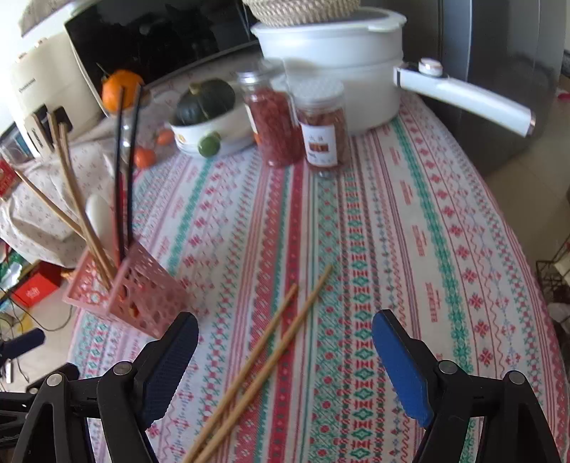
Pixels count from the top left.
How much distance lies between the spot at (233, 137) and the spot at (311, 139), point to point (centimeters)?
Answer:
Approximately 14 cm.
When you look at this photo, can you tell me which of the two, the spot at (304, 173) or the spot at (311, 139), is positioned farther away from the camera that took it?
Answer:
The spot at (304, 173) is the more distant one.
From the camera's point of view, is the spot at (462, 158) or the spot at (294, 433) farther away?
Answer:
the spot at (462, 158)
